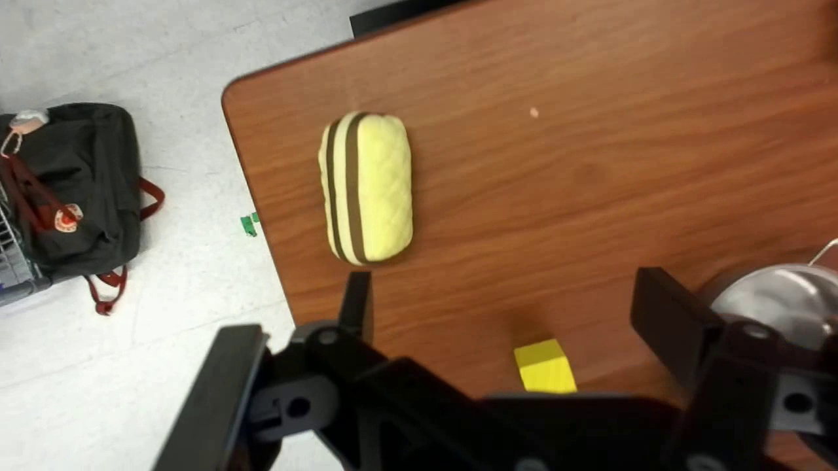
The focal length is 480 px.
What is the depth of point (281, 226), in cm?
32.8
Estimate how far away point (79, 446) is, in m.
1.236
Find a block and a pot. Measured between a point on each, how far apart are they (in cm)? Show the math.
Block: pixel (547, 371), depth: about 30.9 cm
Pot: pixel (775, 303), depth: about 30.2 cm
Gap in the image plane: about 14.8 cm
Depth gap = 30.9 - 30.2 = 0.7 cm
Distance = sqrt(gap in the image plane^2 + depth gap^2) = sqrt(14.8^2 + 0.7^2) = 14.8 cm
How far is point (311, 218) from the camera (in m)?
0.327
